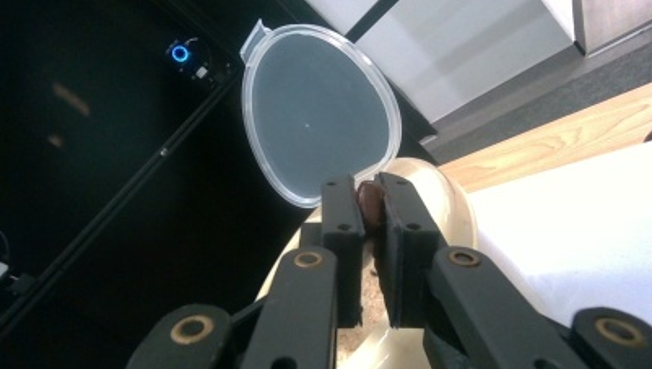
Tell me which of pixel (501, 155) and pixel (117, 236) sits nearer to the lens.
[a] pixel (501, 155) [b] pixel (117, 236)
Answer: a
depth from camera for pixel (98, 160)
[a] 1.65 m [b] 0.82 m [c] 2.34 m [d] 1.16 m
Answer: d
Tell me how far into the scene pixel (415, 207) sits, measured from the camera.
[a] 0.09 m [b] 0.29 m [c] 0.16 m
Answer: a
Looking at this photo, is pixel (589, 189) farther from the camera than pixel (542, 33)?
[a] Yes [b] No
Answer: b
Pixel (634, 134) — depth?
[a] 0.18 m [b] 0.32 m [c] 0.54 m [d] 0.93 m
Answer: b
